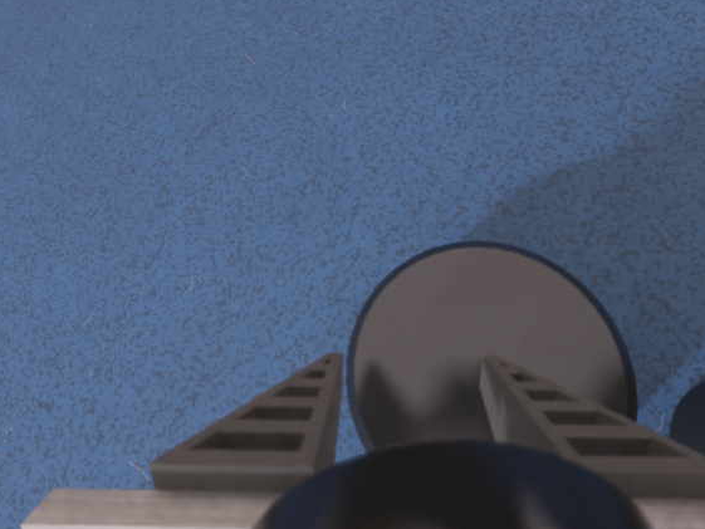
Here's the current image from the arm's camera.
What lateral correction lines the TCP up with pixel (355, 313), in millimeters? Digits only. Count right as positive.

-19

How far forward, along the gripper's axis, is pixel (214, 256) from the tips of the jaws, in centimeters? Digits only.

9.1

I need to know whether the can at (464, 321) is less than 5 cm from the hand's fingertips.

yes

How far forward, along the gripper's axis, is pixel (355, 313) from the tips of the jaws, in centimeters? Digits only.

5.8

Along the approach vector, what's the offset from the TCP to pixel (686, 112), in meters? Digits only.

0.087

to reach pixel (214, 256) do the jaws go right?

no

